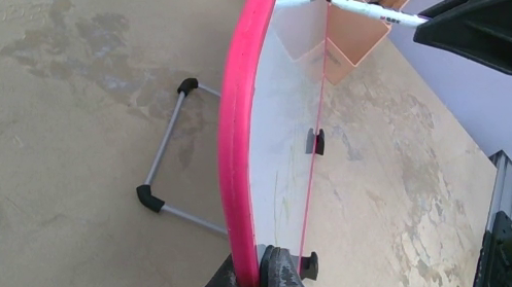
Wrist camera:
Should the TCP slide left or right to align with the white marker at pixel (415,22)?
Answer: For the white marker at pixel (415,22), it's right.
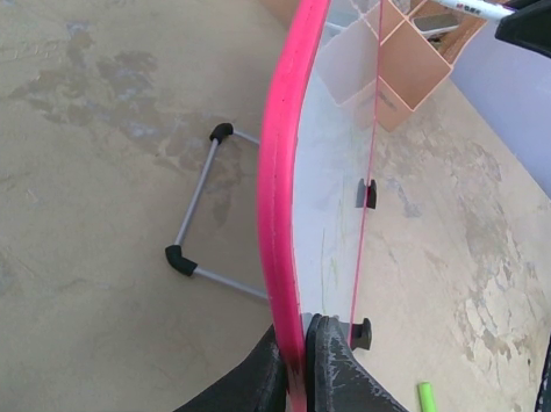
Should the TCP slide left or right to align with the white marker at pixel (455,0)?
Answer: For the white marker at pixel (455,0), it's right.
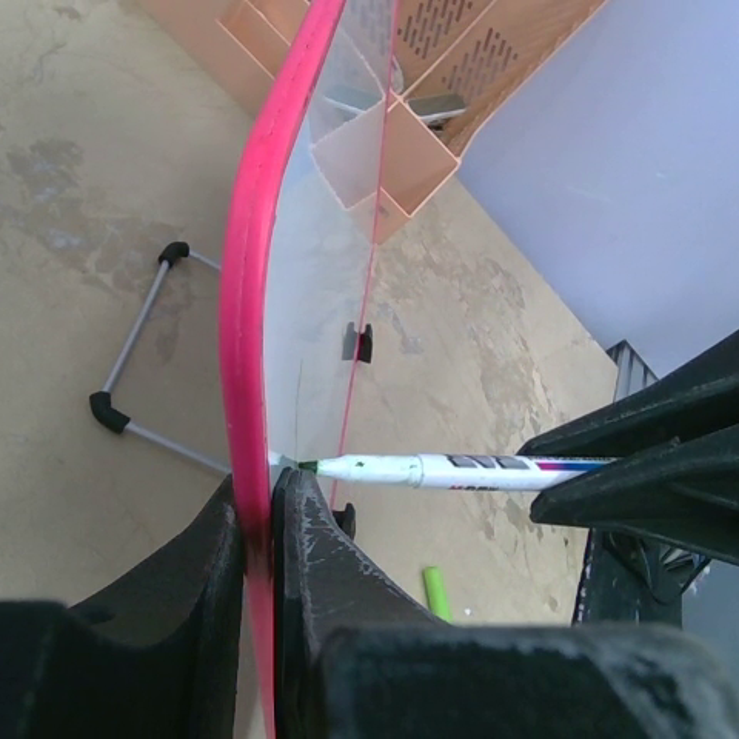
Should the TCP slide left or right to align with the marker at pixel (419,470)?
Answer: For the marker at pixel (419,470), it's right.
